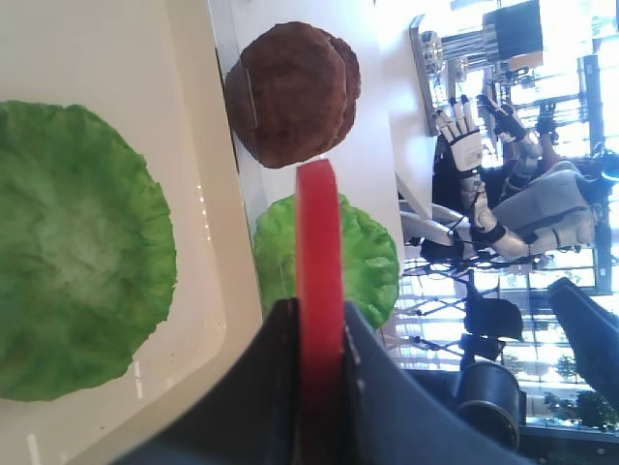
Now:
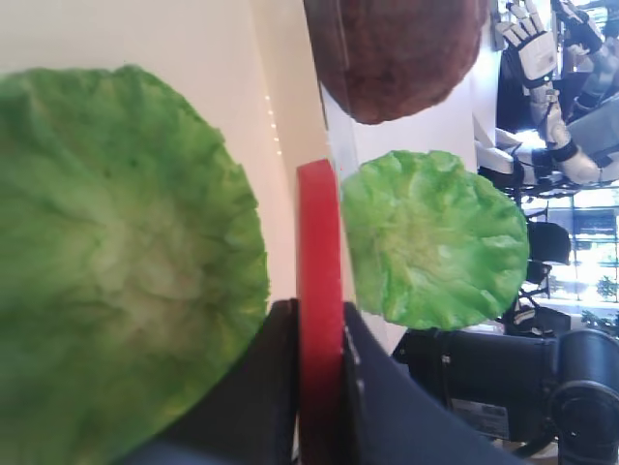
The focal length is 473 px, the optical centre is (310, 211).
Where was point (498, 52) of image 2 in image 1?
[433, 137]
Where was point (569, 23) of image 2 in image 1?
[497, 115]
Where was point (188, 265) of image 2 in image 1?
[109, 247]
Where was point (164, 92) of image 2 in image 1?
[102, 126]
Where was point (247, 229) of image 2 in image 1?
[161, 229]
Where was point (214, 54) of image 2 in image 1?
[147, 107]
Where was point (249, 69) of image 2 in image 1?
[176, 121]
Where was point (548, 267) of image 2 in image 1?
[503, 343]
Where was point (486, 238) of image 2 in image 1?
[368, 260]
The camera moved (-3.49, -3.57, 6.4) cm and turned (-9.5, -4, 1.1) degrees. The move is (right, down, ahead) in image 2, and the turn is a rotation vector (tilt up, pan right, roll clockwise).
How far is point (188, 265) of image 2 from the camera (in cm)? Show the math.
Match in image 1: (109, 247)
Lens distortion: small
With the camera's turn undone = (109, 247) rotated by (9.5, 4, -1.1) degrees = (147, 172)
Parallax in y = 172 - 265 = -93 px
Pixels from centre = 172 - 211 = -39 px
Depth = (focal length * move down - pixels from centre * move ahead) / parallax = (473 * (-3.57) - (-39) * 6.4) / (-93) = (-1688.61 - (-249.6)) / (-93) = -1439.01 / (-93) = 15.5 cm
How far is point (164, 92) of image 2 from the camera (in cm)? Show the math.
Match in image 1: (102, 126)
Lens distortion: small
With the camera's turn undone = (102, 126) rotated by (9.5, 4, -1.1) degrees = (130, 49)
Parallax in y = 49 - 92 = -43 px
Pixels from centre = 49 - 211 = -162 px
Depth = (focal length * move down - pixels from centre * move ahead) / parallax = (473 * (-3.57) - (-162) * 6.4) / (-43) = (-1688.61 - (-1036.8)) / (-43) = -651.81 / (-43) = 15.2 cm
